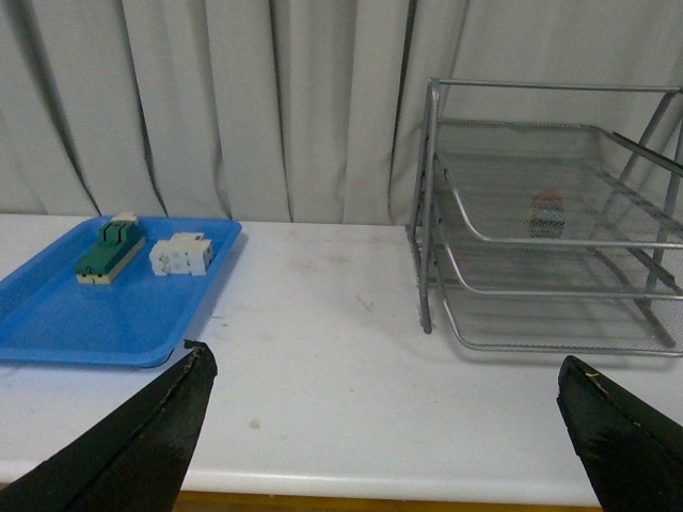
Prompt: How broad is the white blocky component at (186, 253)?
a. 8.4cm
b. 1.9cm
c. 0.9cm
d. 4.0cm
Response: a.

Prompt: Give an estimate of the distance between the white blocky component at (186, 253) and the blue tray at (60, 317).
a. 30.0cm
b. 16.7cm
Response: b.

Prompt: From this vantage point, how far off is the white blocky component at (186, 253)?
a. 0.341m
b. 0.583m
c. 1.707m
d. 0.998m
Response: b.

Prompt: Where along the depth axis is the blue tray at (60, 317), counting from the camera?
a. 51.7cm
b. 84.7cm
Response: a.

